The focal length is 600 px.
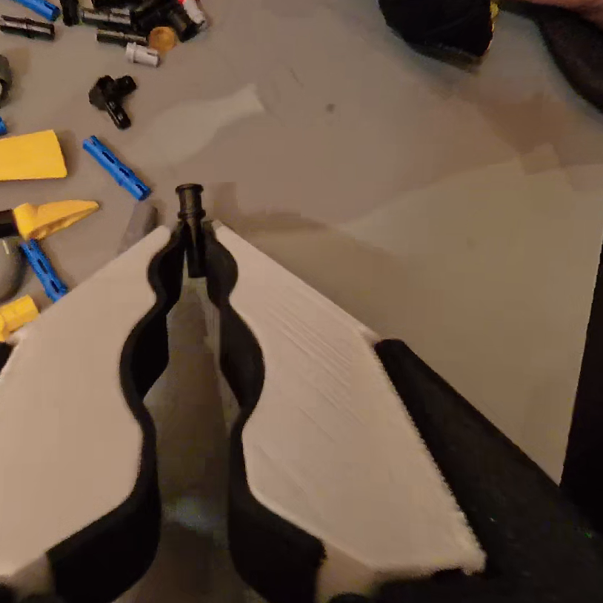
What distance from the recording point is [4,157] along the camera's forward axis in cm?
15.1

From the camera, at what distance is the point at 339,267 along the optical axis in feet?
0.594

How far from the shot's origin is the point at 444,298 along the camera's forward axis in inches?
7.41

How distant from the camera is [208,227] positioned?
144mm

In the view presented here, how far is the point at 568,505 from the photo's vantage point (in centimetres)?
7.8

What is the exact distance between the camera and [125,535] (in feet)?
0.220

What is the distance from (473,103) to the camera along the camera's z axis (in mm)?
214

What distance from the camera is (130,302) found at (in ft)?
0.331
